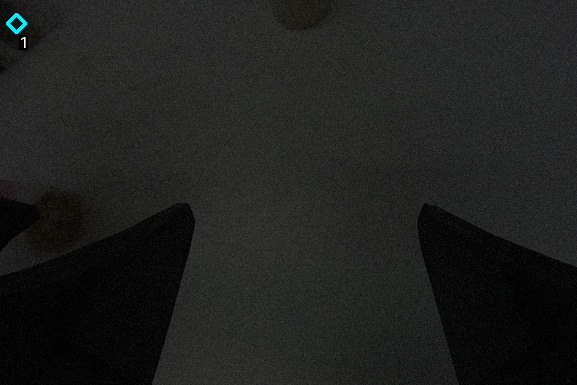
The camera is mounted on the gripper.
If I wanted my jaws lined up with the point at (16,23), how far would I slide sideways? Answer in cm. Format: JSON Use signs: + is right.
{"right_cm": -30.9}
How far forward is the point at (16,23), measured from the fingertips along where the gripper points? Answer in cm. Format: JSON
{"answer_cm": 28.8}
